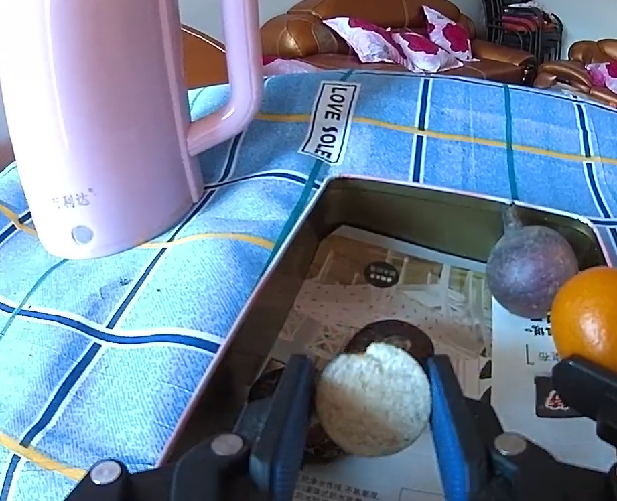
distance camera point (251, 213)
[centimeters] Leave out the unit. 27
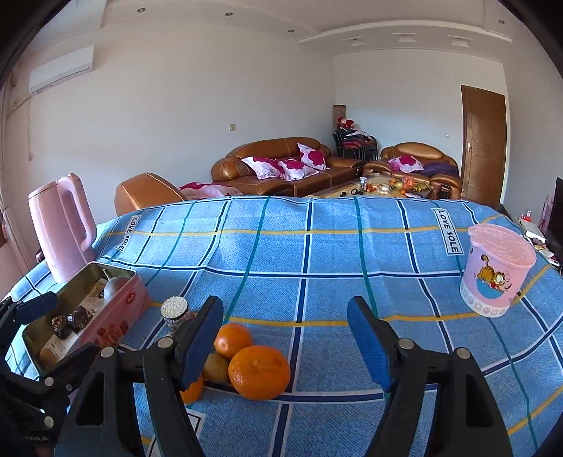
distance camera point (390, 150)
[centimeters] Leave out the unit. 315
